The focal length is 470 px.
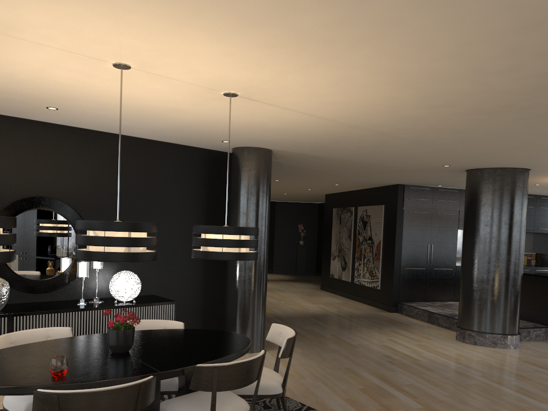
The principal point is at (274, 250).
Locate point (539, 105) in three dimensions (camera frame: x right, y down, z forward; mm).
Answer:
(2106, -1154, 3745)

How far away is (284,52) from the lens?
2856 mm

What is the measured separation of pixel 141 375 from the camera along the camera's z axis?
9.21 feet

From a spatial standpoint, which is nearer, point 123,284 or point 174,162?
point 123,284

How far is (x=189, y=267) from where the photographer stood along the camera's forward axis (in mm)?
6398

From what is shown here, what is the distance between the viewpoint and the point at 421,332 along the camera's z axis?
26.8ft

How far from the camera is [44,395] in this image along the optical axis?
2389mm

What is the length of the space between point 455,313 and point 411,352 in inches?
103

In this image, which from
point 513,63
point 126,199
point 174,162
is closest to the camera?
point 513,63

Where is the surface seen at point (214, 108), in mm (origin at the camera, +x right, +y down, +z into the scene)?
(-534, -1285, 4263)

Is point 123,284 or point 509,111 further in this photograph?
point 123,284

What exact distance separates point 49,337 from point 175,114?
7.59 feet

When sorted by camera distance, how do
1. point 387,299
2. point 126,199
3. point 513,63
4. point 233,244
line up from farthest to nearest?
point 387,299 → point 126,199 → point 233,244 → point 513,63

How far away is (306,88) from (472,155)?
11.5 feet

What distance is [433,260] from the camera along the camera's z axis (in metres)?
10.3

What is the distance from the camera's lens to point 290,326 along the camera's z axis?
8227mm

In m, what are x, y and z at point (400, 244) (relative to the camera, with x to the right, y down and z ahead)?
(2.69, -0.14, 10.03)

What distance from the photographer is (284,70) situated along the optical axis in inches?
125

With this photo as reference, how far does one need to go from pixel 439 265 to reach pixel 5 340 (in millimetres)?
8871

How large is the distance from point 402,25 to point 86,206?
4.21 meters

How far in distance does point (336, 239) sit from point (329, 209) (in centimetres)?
100

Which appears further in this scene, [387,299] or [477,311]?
[387,299]

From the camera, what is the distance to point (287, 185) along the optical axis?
37.1ft
